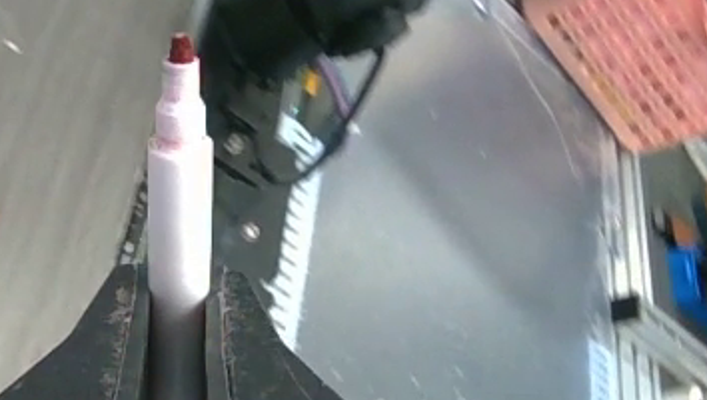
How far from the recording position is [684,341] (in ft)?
2.934

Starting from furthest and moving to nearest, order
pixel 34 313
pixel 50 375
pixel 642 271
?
pixel 642 271 > pixel 34 313 > pixel 50 375

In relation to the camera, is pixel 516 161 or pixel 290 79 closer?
pixel 290 79

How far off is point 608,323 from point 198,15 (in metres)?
0.497

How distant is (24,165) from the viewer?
41.7 cm

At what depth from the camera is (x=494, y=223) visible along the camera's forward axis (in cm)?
75.4

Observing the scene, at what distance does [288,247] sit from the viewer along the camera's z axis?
0.547 meters

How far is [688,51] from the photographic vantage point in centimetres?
88.9

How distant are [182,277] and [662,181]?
3.617 meters

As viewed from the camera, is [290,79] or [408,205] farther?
[408,205]

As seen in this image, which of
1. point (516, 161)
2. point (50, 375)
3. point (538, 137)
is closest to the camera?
point (50, 375)

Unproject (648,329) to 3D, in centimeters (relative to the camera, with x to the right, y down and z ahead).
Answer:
(26.2, 11.7, 85.5)

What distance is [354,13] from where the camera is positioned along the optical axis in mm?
476

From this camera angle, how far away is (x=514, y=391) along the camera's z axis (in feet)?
2.273

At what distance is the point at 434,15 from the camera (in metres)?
0.793

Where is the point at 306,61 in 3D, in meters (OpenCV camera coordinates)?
(-0.031, -0.086, 0.542)

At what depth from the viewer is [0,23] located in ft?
1.420

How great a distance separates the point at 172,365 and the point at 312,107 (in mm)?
520

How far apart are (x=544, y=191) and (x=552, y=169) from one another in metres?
0.037

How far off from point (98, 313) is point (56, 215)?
1.088 ft

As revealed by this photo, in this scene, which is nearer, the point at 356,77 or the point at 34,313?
the point at 34,313

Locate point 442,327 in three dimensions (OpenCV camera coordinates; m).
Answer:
(0.061, 0.091, 0.648)

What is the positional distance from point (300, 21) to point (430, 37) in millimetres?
280
